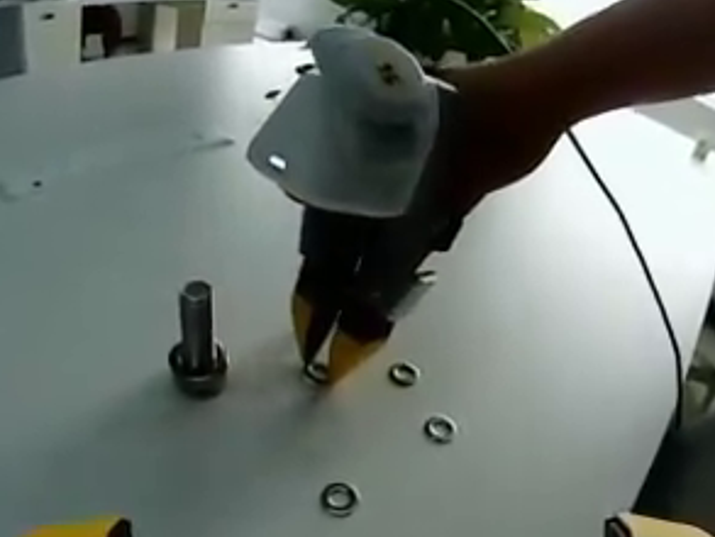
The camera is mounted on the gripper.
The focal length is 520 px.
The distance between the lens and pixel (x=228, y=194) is 50.6cm.
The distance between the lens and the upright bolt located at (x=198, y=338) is 26.8cm.
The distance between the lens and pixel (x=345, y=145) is 20.0cm.
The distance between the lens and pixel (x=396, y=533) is 22.9cm.
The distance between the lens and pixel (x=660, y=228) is 67.1cm.
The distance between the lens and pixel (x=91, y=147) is 56.5cm.
